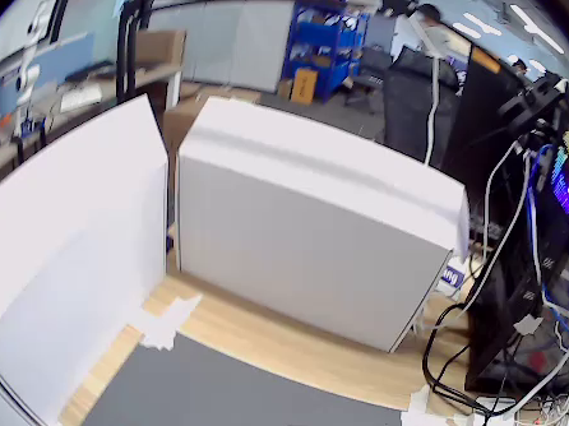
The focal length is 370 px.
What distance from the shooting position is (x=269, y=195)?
40.3 cm

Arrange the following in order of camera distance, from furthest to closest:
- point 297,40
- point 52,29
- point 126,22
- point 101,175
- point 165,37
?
point 297,40, point 165,37, point 52,29, point 126,22, point 101,175

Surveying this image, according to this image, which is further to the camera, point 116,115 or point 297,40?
point 297,40

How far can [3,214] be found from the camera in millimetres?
191

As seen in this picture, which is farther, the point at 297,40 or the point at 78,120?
the point at 297,40

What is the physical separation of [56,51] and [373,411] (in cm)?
226.5

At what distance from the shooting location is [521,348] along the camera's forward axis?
0.335 metres

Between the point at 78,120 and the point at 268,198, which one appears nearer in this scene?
the point at 268,198

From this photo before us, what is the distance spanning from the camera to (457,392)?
385mm

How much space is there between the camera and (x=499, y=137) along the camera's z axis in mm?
392

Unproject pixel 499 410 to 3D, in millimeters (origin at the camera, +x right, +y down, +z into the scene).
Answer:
(334, 287, 341)

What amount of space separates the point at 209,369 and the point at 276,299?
0.452 feet

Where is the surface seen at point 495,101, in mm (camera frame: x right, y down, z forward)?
(372, -208, 471)

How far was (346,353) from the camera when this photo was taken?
1.481 ft

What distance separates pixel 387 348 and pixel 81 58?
2.294m

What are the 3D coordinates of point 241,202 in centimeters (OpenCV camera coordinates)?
(-4.9, -1.3, 42.2)

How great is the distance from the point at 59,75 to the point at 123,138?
1933mm

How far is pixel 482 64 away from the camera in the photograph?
1.501ft

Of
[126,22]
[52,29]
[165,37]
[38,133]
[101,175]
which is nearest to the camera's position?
[101,175]

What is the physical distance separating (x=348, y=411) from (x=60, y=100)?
1856mm

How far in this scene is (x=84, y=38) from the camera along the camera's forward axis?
1615 millimetres

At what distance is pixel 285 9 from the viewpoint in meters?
3.580

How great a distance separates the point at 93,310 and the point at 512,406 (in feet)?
1.948
